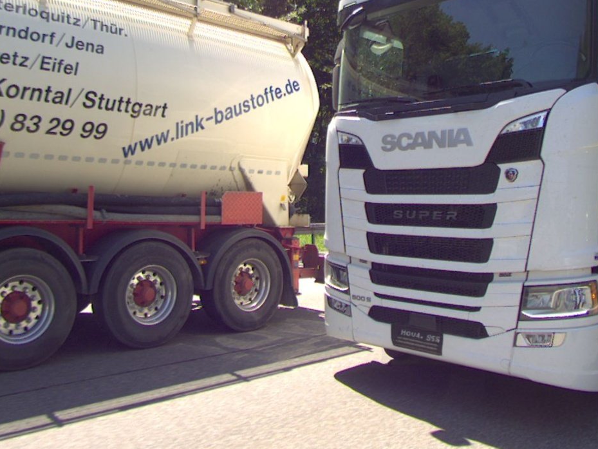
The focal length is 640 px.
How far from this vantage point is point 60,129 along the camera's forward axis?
5.69 metres

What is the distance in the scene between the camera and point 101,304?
27.2ft

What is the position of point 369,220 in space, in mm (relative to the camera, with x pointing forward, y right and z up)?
(5759, 621, 34)

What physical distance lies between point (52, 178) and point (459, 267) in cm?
383

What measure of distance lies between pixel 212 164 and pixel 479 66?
3224 mm

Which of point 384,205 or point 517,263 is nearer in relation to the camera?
point 517,263

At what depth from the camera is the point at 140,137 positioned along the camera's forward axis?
6386 millimetres

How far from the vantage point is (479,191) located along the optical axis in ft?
16.0

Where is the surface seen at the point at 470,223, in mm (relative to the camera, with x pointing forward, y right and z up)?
(4944, 1306, 12)

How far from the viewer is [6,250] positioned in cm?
591

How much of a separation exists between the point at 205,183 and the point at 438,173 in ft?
10.0

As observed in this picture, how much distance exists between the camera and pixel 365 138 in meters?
5.80

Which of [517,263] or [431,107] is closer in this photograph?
[517,263]

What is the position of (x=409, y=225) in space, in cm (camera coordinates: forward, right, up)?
(540, 92, -1)

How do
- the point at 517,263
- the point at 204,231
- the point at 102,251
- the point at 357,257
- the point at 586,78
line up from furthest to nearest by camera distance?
the point at 204,231
the point at 102,251
the point at 357,257
the point at 517,263
the point at 586,78

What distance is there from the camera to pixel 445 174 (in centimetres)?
509

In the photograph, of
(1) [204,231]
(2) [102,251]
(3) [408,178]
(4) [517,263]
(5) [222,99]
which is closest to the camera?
(4) [517,263]

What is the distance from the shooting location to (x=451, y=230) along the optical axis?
5.08 meters

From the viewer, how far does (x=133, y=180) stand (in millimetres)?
6647

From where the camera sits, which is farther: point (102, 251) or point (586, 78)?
point (102, 251)

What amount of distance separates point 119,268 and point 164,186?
1.16m

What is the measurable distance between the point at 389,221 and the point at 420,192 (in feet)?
1.33

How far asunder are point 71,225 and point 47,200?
12.7 inches
